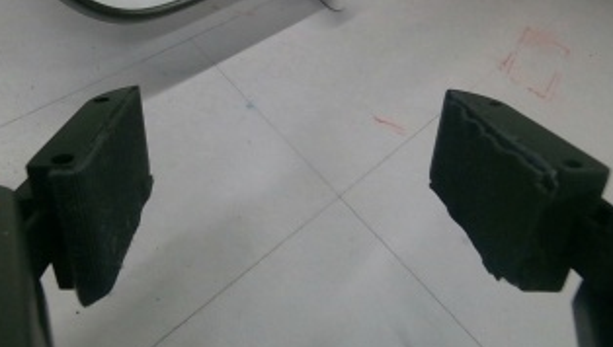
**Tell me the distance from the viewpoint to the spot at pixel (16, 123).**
13.9 cm

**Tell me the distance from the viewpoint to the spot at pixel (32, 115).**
14.2 cm

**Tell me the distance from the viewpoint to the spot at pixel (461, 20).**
22.2 cm

